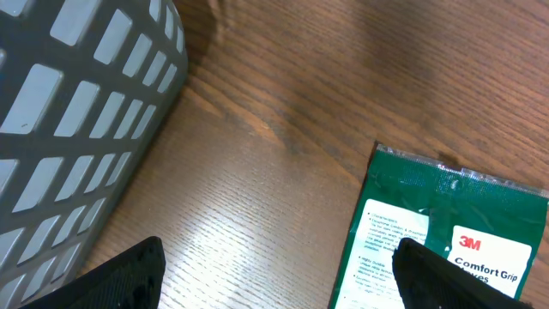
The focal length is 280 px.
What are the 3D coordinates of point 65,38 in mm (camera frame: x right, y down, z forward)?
(-77, -42, 100)

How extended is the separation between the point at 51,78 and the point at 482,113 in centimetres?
28.3

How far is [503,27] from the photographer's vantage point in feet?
0.75

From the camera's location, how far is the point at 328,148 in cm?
23.3

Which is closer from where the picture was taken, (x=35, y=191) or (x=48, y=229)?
(x=35, y=191)

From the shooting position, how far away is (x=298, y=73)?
0.774ft

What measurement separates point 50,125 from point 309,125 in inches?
6.74

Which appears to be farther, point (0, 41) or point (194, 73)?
point (194, 73)

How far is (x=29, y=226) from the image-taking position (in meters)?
0.13

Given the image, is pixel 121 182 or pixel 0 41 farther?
pixel 121 182

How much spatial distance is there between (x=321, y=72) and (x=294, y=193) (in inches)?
4.10

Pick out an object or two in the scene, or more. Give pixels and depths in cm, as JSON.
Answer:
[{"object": "basket wall", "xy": [77, 112], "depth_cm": 12.3}]

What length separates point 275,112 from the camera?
236 millimetres

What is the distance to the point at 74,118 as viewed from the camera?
122 mm

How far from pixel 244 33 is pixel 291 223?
0.17 m

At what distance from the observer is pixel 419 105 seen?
231mm

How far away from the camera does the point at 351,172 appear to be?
232mm

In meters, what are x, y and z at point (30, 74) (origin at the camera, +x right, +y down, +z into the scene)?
(-0.084, -0.027, 0.093)
